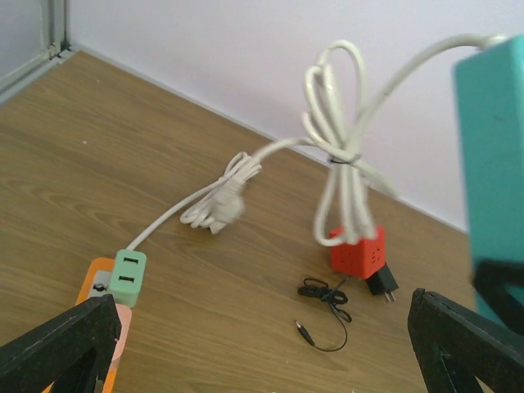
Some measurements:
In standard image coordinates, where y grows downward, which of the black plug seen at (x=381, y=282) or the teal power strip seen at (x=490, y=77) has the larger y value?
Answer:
the black plug
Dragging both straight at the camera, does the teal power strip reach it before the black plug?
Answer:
yes
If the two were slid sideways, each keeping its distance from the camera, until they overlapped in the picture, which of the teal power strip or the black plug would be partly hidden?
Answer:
the black plug
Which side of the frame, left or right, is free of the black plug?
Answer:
left
